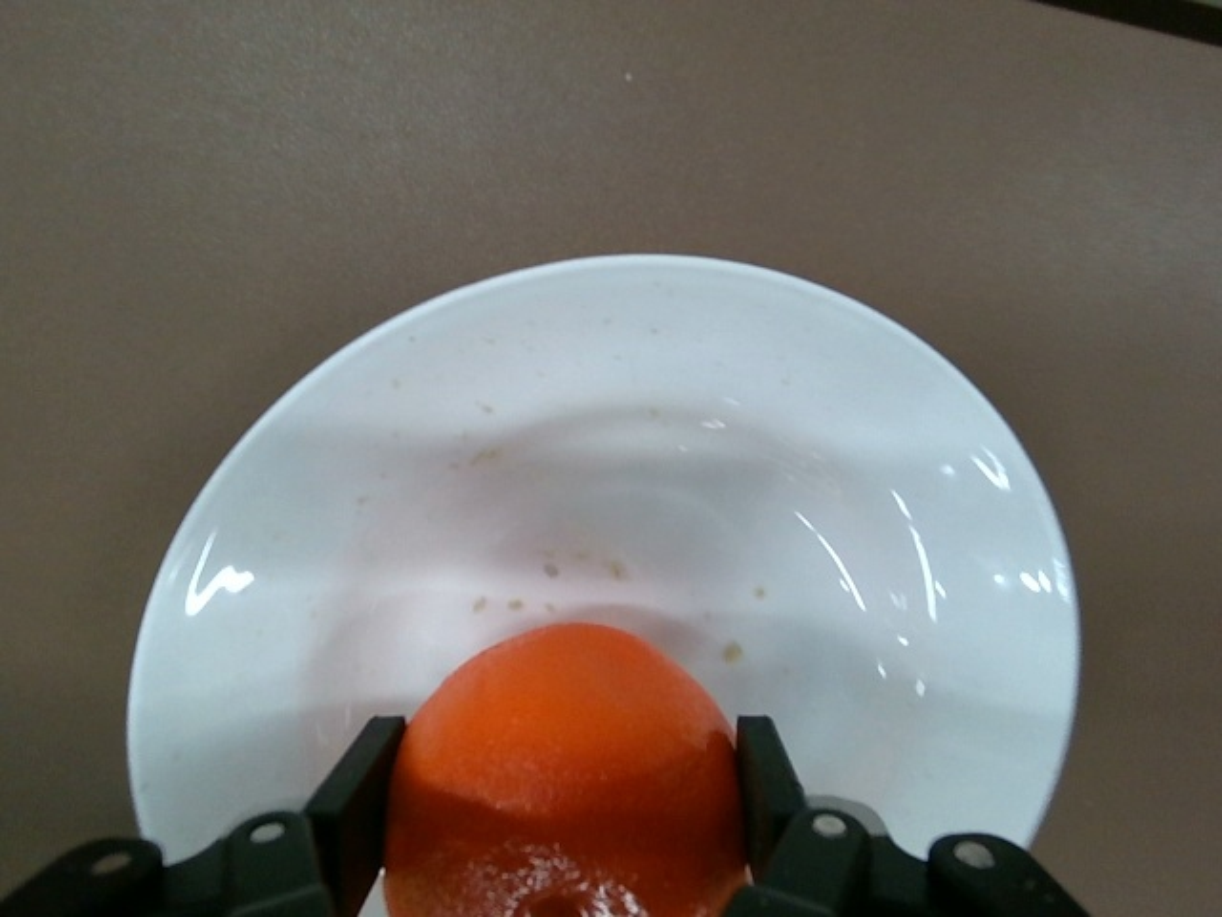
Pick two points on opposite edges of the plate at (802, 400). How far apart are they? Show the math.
Real span ≈ 20.5 cm
Edges: (165, 559), (1068, 552)
Span in the image = √((1068 − 165)² + (559 − 552)²) = 903 px
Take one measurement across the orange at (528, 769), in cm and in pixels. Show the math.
Real span ≈ 6.3 cm
Edges: (394, 769), (736, 769)
Span in the image = 736 − 394 = 342 px
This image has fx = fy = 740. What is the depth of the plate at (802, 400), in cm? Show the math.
Distance from the camera = focal length × real span ÷ span in the image = 740 × 20.5 ÷ 903 = 16.8 cm
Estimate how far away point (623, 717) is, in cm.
13.0
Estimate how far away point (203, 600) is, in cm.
15.8
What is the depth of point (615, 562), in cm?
19.0
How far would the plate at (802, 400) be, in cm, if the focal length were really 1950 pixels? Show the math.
Distance from the camera = focal length × real span ÷ span in the image = 1950 × 20.5 ÷ 903 = 44.3 cm
